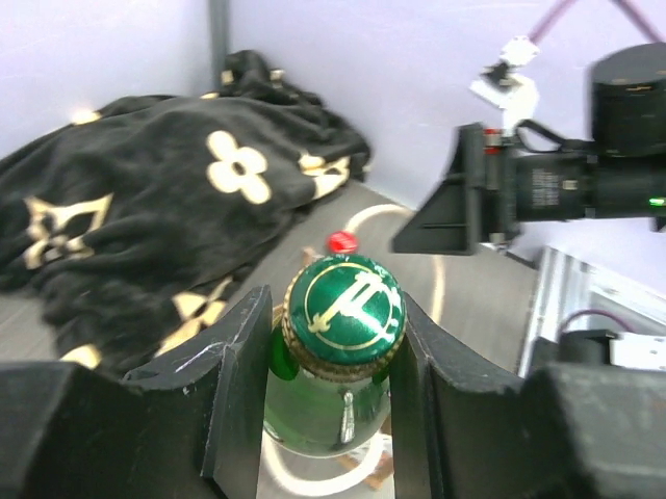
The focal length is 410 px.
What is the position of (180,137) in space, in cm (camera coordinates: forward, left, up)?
(55.2, 20.8, 15.4)

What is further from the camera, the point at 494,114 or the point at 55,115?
the point at 494,114

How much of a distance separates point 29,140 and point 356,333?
0.642m

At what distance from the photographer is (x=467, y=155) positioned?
306mm

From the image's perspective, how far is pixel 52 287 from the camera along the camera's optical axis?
1.668 feet

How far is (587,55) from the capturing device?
0.543m

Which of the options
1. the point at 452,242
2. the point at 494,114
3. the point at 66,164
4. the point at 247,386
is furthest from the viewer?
the point at 494,114

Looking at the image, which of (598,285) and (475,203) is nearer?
(475,203)

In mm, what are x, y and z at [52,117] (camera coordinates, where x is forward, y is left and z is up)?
(568, 396, 188)

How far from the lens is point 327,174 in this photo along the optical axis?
71.0 cm

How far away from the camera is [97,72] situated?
59.9cm

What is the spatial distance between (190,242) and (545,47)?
545mm

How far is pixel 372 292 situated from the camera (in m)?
0.097

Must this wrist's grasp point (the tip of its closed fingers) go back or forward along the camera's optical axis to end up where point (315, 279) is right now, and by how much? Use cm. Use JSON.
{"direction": "back", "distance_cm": 5.1}

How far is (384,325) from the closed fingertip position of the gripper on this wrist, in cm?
5.6

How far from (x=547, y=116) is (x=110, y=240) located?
641mm

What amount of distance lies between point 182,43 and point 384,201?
1.512 feet

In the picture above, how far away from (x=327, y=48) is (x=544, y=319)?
0.586 metres

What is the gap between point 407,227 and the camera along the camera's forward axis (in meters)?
0.356

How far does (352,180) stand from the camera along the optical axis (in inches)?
30.94

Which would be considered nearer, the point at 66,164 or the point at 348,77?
the point at 66,164

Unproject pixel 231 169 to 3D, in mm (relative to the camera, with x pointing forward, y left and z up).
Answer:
(556, 139, 111)

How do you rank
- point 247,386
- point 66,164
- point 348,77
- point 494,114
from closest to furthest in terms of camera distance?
point 247,386
point 66,164
point 494,114
point 348,77

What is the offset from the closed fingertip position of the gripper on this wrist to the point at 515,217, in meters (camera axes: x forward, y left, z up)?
(0.192, -0.156, 0.045)

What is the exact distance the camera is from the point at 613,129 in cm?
27.0

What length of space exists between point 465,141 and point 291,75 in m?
0.558

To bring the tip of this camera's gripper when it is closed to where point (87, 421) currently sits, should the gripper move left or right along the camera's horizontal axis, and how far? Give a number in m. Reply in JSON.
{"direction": "left", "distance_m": 0.017}
